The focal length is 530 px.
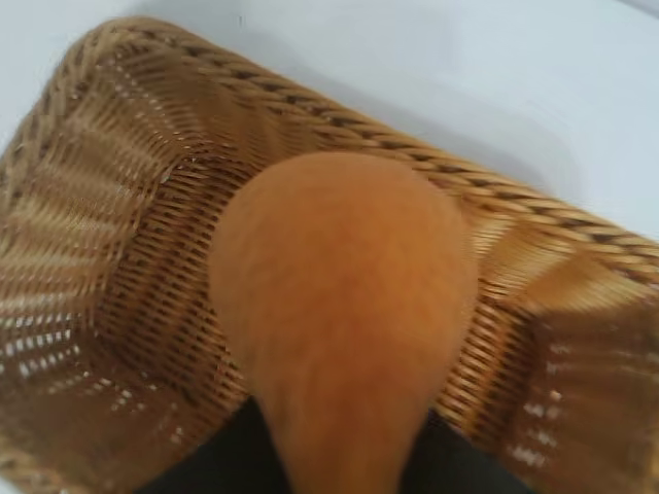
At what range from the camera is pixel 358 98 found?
198 mm

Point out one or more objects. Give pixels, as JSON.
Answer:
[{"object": "orange", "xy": [345, 298]}]

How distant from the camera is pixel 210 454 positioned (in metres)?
0.072

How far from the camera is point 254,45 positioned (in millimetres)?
203

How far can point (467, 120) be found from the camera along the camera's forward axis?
0.637 feet

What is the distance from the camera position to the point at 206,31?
0.205 m

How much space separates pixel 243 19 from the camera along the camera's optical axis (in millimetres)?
204

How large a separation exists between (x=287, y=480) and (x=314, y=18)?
0.177 metres

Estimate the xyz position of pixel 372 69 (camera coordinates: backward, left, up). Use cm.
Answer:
(-19.8, -1.5, 6.2)

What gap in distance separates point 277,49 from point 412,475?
0.171 metres

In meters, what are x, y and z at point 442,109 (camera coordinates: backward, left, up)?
(-0.195, -0.040, 0.047)

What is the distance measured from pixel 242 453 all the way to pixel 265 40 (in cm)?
16.7

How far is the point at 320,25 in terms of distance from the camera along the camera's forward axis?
0.202 metres

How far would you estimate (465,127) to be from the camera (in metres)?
0.194
